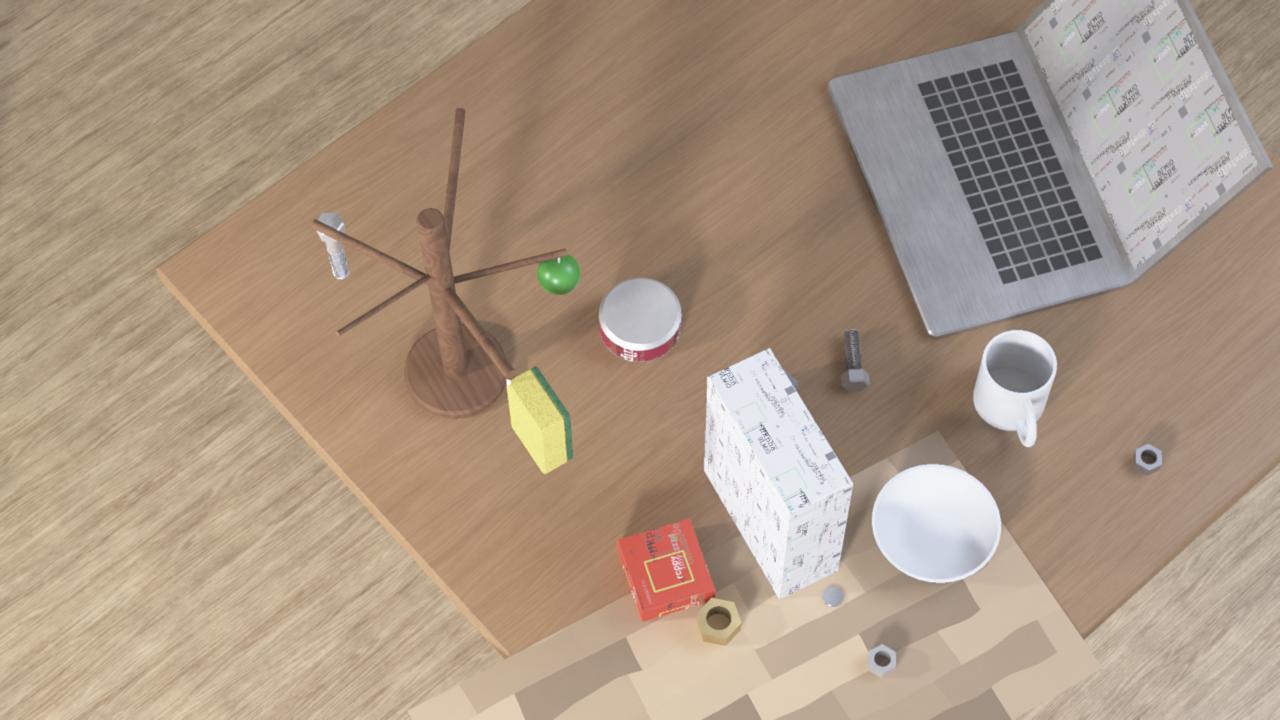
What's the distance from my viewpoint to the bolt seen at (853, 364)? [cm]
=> 238 centimetres
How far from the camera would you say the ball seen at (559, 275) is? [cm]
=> 224 centimetres
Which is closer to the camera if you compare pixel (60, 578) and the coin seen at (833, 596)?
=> The coin seen at (833, 596)
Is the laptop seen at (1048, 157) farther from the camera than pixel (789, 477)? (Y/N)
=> Y
